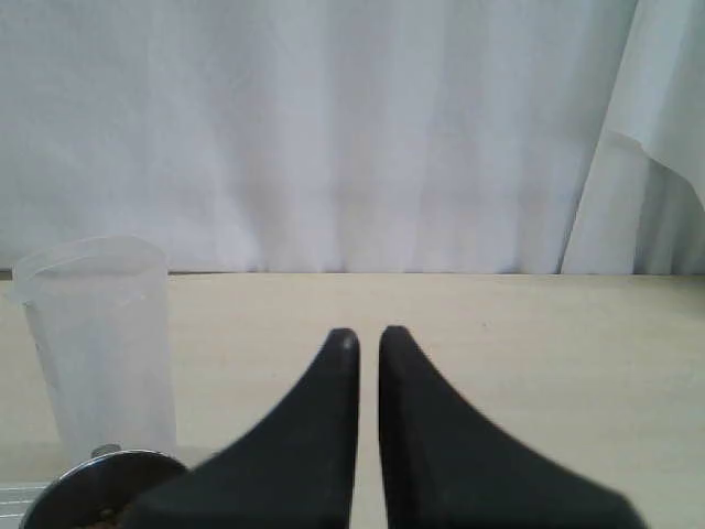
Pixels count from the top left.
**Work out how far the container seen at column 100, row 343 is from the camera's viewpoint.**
0.312 metres.

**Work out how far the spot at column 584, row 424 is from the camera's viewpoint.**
0.467 metres.

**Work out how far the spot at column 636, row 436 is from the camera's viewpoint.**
0.454 metres.

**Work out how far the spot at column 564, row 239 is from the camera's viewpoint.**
0.733 metres.

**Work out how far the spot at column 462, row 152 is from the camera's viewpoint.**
0.676 metres.

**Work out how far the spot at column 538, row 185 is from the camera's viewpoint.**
0.698 metres.

